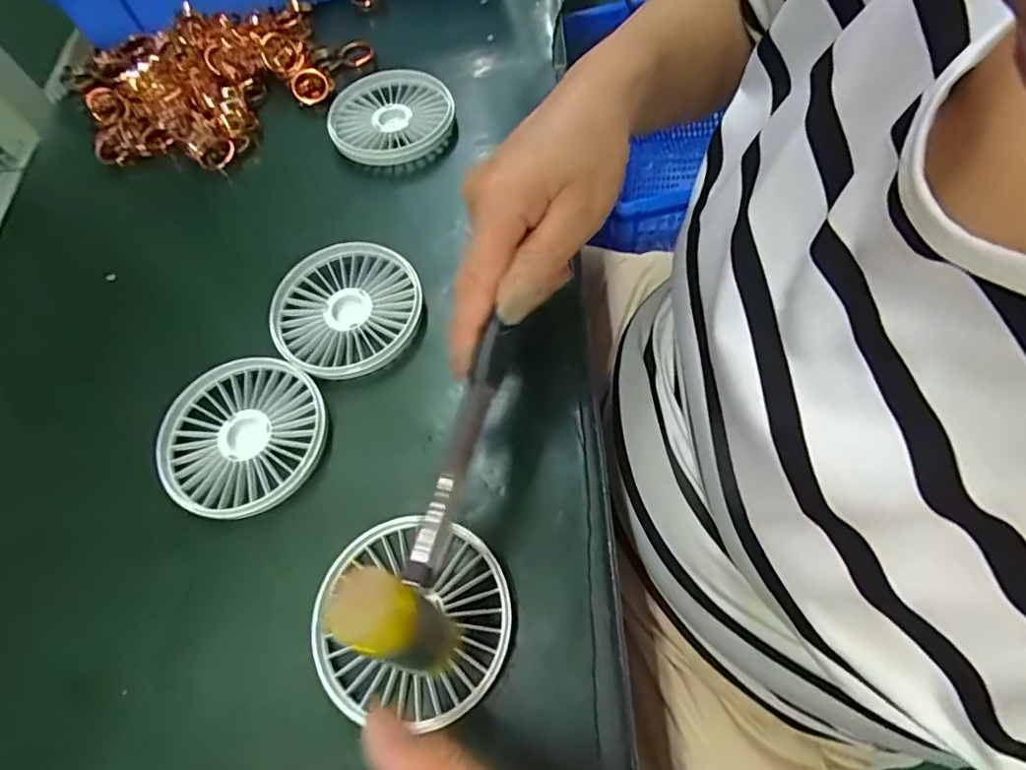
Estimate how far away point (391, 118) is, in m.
0.404
